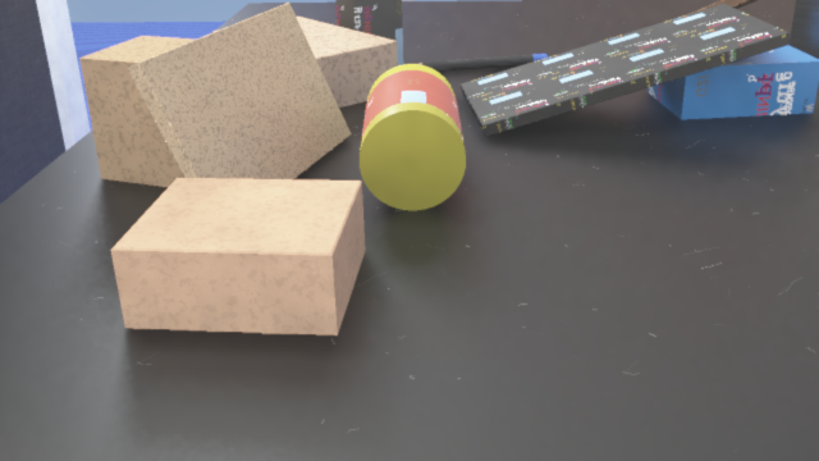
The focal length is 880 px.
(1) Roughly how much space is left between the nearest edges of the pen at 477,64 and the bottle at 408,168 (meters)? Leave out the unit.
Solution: 0.153
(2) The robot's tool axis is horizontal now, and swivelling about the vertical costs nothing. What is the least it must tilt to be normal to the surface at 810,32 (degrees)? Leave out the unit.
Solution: 0
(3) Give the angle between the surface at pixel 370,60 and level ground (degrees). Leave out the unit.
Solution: 90
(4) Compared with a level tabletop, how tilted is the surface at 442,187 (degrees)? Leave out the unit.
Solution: 90
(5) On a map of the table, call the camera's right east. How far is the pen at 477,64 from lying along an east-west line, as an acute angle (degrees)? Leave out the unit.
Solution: 10
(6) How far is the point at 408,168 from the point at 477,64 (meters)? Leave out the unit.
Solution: 0.307
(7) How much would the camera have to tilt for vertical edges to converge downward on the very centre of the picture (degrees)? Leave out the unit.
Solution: 65
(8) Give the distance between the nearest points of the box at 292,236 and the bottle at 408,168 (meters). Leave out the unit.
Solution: 0.050
